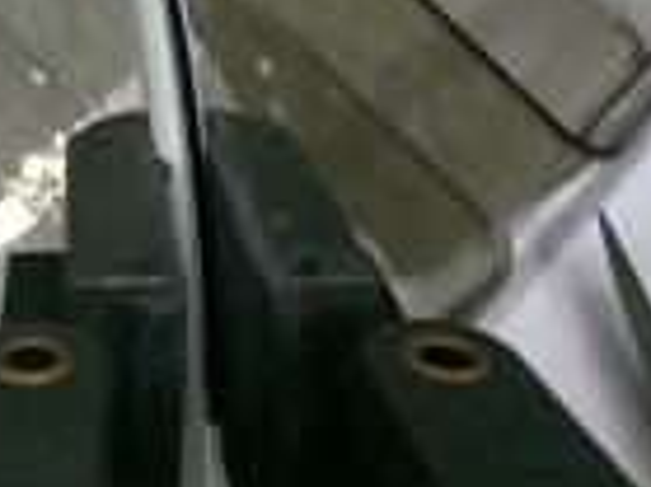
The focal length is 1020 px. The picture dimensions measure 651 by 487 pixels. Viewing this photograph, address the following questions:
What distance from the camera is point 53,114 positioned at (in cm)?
26.5

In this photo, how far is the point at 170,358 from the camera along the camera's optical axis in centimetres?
7.7

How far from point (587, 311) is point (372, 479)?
256 mm

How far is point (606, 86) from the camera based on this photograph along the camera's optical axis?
0.363 metres

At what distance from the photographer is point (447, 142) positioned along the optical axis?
25.3cm

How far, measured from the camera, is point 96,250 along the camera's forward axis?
7.8cm

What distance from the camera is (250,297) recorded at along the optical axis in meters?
0.082

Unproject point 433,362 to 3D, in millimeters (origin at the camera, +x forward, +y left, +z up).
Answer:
(76, -7, -8)

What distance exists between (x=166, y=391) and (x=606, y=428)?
24.8cm

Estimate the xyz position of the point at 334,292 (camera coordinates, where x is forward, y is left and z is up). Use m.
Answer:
(0.078, 0.000, -0.004)

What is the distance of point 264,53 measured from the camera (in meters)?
0.221

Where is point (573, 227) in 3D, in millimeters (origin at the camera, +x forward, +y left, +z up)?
(334, -73, 6)

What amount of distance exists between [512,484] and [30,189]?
0.692ft

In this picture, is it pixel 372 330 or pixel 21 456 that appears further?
pixel 372 330

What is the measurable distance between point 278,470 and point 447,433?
0.71 inches

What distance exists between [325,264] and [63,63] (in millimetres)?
205

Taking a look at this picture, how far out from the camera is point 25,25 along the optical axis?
0.871 feet

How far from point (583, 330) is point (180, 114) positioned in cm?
24.0

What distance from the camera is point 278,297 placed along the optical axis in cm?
7.8
